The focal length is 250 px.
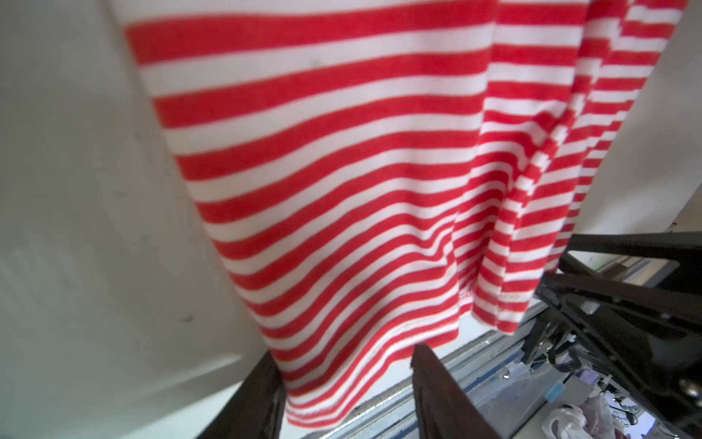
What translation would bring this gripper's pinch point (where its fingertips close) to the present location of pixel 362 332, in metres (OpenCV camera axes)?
(0.006, -0.009, 0.003)

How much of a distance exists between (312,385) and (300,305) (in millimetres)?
34

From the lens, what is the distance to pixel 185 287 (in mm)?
69

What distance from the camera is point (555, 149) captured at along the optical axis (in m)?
0.082

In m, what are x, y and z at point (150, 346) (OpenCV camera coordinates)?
(-0.059, 0.035, 0.072)

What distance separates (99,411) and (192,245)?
5.9cm

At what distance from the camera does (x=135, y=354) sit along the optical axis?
0.071 m

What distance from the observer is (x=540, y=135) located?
3.22 inches

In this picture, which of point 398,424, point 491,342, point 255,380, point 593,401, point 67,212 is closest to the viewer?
point 67,212

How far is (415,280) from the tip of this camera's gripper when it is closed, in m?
0.039

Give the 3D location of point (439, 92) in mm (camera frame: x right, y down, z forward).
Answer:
(22, -29, 60)

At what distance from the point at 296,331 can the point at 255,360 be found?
0.102 feet

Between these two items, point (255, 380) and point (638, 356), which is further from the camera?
point (638, 356)

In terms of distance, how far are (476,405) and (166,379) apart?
0.973 ft

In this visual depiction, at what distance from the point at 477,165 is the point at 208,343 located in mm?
109

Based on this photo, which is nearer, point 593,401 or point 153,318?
point 153,318

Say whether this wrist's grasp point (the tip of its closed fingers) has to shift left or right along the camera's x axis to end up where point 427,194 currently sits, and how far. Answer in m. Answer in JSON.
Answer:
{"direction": "right", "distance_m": 0.025}

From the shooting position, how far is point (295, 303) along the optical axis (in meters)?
0.074

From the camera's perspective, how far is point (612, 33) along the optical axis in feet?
0.235

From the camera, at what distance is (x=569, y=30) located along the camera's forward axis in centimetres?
6.6

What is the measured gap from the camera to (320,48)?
4.8 centimetres

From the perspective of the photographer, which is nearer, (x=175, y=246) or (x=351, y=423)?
(x=175, y=246)

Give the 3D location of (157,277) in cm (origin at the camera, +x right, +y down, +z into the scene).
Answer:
(-5.1, 1.4, 6.5)

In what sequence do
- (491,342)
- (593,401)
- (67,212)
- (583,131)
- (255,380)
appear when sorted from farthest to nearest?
(593,401) > (491,342) > (583,131) > (255,380) > (67,212)

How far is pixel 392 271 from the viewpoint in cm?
9.3

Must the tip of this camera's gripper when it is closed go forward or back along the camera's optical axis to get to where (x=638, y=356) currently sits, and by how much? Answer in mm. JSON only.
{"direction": "forward", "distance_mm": 36}

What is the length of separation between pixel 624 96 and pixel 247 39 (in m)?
0.149
